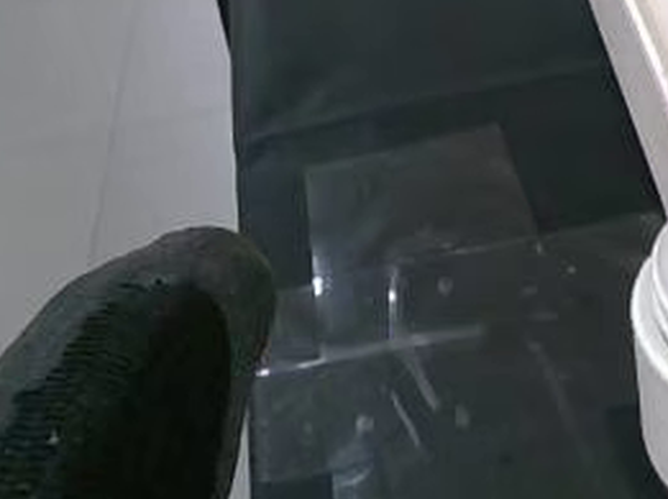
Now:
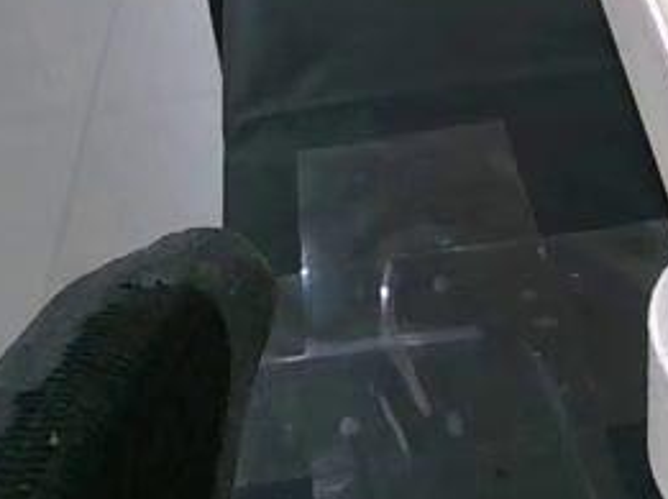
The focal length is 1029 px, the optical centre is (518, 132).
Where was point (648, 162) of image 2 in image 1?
[639, 157]
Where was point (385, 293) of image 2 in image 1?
[392, 297]
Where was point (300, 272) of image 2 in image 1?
[313, 282]
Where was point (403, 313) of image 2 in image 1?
[410, 315]
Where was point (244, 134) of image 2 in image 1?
[255, 153]
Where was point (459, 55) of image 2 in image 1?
[455, 64]
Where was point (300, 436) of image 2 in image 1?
[318, 435]
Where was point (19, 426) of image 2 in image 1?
on the gripper
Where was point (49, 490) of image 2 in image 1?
on the gripper
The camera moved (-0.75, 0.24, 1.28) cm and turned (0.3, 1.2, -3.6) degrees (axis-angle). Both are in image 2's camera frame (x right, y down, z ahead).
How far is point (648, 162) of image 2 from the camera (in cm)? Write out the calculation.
Same point in image 1: (639, 157)
Lens distortion: small
Corrected for the turn = (639, 157) rotated by (-0.3, -1.2, 3.6) degrees = (615, 169)
Parallax in x = 615 - 648 = -33 px
Pixels from centre = 615 - 518 = 97 px
Depth = (focal length · move right - pixels from centre · move ahead) / parallax = (1029 · (-0.75) - 97 · 1.28) / (-33) = (-771.75 - 124.16) / (-33) = -895.91 / (-33) = 27.1 cm
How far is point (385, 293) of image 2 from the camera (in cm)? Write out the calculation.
Same point in image 1: (392, 297)
Lens distortion: small
Corrected for the turn = (392, 297) rotated by (-0.3, -1.2, 3.6) degrees = (360, 294)
Parallax in x = 360 - 385 = -25 px
Pixels from centre = 360 - 518 = -158 px
Depth = (focal length · move right - pixels from centre · move ahead) / parallax = (1029 · (-0.75) - (-158) · 1.28) / (-25) = (-771.75 - (-202.24)) / (-25) = -569.51 / (-25) = 22.8 cm
